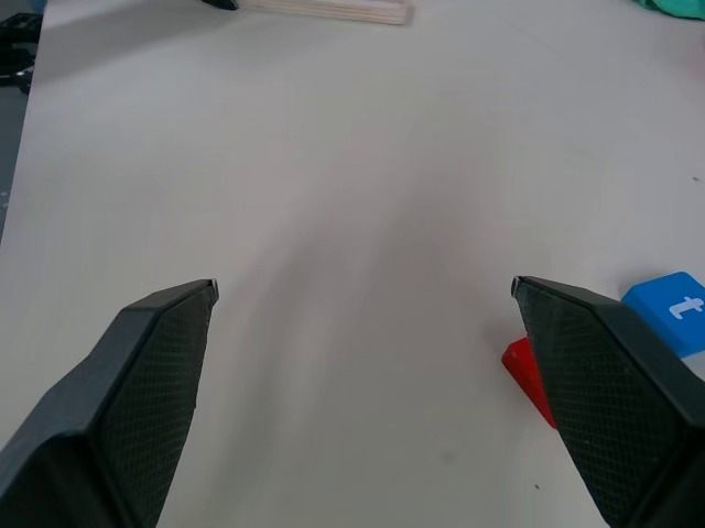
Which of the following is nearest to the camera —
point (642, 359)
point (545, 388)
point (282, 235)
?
point (642, 359)

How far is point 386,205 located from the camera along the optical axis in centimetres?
21.0

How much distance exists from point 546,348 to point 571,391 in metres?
0.012

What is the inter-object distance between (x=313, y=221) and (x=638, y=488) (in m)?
0.160

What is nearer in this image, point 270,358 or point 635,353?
point 635,353

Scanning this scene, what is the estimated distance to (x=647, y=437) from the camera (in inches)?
2.35

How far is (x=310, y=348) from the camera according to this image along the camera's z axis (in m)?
0.160

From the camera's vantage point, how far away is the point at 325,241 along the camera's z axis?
194mm

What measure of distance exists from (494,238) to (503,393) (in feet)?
0.242

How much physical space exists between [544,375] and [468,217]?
12.6cm

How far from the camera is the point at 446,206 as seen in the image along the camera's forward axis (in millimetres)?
209

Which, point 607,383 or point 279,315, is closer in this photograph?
point 607,383

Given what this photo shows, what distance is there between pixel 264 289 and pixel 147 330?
0.357ft

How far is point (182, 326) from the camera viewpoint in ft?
0.264

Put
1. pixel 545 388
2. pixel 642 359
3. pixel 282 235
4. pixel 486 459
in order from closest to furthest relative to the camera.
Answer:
pixel 642 359 → pixel 545 388 → pixel 486 459 → pixel 282 235

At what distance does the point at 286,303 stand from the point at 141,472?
0.110 metres

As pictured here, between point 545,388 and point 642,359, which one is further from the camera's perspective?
point 545,388

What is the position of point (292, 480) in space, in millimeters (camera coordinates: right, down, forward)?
(-16, 64, 128)

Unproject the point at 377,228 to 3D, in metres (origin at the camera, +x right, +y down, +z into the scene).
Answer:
(0.014, -0.016, 0.200)

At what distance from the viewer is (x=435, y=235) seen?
0.197m

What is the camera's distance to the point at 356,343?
0.531ft

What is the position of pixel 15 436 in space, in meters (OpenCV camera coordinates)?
(-0.042, 0.022, 0.054)

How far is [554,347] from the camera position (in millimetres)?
85
